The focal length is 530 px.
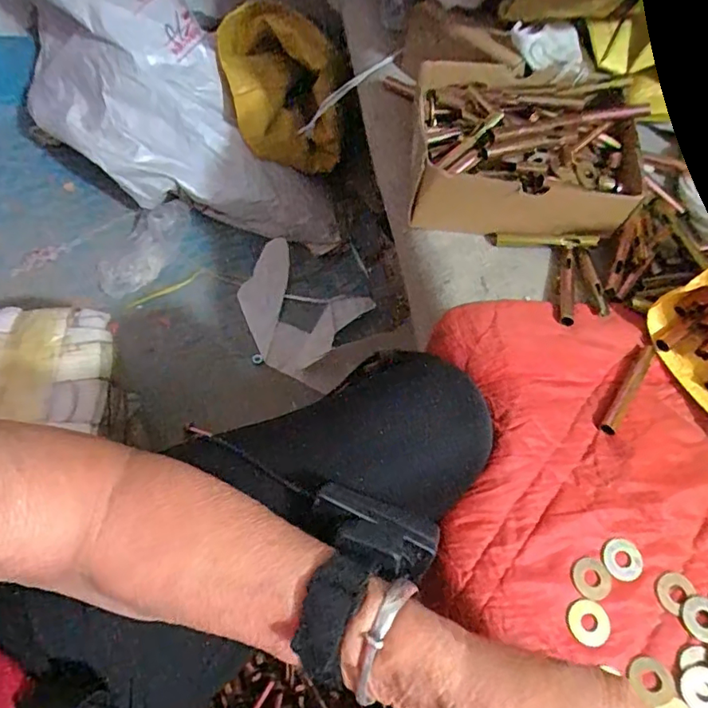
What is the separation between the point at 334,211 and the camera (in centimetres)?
100.2

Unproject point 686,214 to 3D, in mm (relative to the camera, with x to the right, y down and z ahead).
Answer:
(315, -133, 501)

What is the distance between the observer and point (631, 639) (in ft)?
1.043

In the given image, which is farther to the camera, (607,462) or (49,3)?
(49,3)

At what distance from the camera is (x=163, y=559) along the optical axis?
0.846ft

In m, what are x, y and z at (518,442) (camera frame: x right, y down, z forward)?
(0.113, 0.061, 0.362)

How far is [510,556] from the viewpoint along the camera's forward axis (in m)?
0.334

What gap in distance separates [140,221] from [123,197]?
0.168ft

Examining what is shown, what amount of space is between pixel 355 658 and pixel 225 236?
0.871m

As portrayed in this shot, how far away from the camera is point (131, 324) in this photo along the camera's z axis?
2.983 ft

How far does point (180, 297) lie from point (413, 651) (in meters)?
0.832

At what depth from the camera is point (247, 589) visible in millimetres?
250

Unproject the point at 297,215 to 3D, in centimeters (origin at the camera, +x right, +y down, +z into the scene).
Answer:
(-10.5, -25.8, 98.5)

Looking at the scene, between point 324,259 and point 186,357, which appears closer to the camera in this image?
point 186,357

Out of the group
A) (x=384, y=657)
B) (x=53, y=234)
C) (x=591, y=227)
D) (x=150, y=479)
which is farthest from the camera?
(x=53, y=234)

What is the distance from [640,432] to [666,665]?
0.146m

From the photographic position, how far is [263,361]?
0.892 metres

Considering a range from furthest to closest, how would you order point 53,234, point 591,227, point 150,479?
point 53,234
point 591,227
point 150,479

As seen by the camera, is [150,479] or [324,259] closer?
[150,479]

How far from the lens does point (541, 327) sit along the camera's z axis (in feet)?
1.384

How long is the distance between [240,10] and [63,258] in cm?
53.9

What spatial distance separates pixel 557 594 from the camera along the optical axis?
32.5cm

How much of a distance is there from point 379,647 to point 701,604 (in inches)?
8.94
